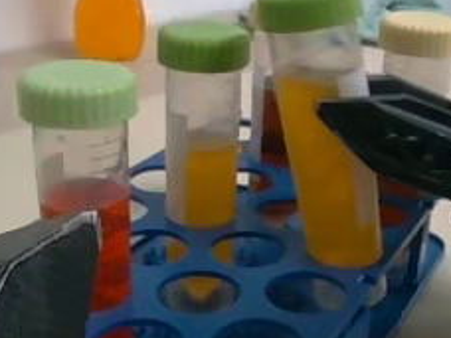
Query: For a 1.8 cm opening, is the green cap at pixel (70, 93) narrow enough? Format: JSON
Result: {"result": false}
